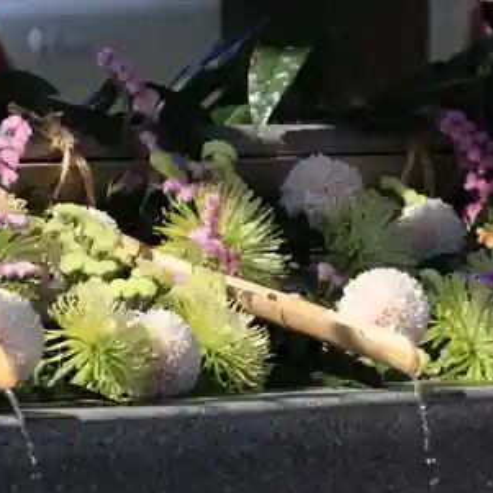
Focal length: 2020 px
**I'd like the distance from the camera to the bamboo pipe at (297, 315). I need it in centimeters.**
133.6 centimeters

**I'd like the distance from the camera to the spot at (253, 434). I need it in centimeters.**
124.7 centimeters

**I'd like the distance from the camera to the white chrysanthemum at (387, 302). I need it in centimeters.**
135.0 centimeters

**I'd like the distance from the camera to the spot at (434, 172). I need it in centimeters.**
156.8 centimeters

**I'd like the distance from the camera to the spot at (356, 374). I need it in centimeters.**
135.3 centimeters

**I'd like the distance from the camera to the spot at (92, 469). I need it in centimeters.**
120.9 centimeters

